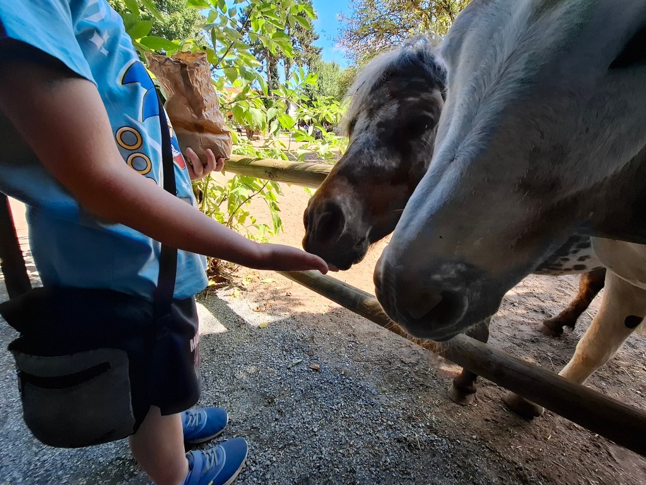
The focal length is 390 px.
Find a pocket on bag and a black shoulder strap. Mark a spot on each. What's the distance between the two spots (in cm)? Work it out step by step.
Pocket on bag: at (77, 397), depth ~ 61.3 cm
Black shoulder strap: at (166, 252), depth ~ 66.2 cm
Difference across the image ~ 25.7 cm
Depth difference = 66.2 - 61.3 = 4.9 cm
Straight-line distance = sqrt(difference across the image**2 + depth difference**2) = sqrt(25.7**2 + 4.9**2) = 26.2 cm
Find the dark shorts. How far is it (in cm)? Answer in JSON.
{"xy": [175, 362], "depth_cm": 72.2}
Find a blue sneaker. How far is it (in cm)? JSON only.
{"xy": [204, 424], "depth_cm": 116.8}
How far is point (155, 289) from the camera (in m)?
0.67
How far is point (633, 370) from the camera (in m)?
1.63
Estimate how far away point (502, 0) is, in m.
0.66
